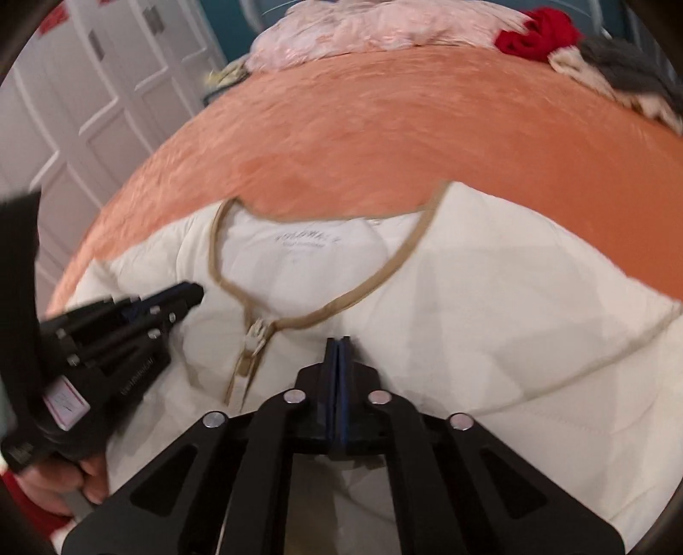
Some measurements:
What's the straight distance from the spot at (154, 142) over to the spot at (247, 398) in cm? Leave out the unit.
150.8

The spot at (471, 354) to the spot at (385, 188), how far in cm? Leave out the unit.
13.3

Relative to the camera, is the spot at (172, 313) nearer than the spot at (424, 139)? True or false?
true

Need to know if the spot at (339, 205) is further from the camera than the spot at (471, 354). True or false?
true

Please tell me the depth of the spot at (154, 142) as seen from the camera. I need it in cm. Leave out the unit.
99.4

